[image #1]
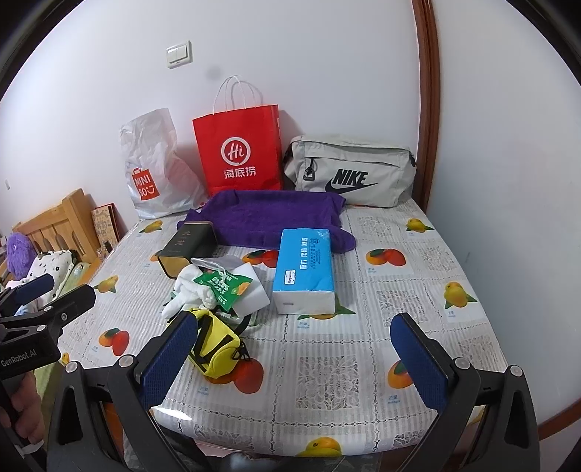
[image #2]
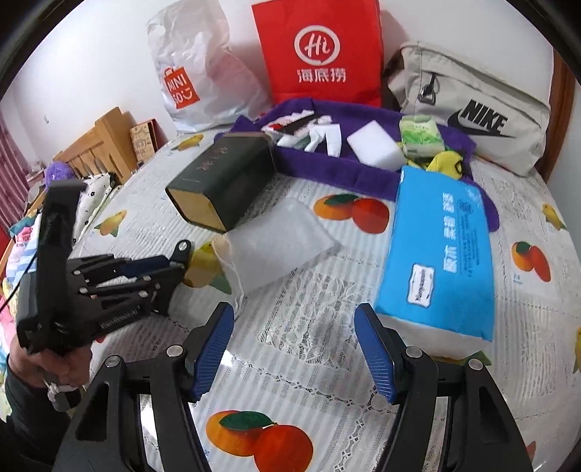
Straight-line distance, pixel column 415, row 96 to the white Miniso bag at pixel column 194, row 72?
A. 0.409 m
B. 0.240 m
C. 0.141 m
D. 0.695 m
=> A
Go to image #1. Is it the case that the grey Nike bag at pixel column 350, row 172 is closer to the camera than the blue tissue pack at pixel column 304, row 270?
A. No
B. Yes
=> A
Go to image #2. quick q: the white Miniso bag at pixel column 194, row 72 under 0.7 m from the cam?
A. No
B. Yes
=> B
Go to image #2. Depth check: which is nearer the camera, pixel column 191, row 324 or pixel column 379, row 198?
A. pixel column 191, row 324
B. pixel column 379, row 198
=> A
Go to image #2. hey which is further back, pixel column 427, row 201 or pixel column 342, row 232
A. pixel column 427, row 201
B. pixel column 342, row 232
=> B
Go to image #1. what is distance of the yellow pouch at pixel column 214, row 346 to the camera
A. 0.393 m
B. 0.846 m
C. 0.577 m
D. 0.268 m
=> D
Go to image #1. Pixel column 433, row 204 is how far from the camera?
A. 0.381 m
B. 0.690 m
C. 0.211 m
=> B
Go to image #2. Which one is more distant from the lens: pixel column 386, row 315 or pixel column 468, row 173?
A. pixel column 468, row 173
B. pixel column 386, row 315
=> A
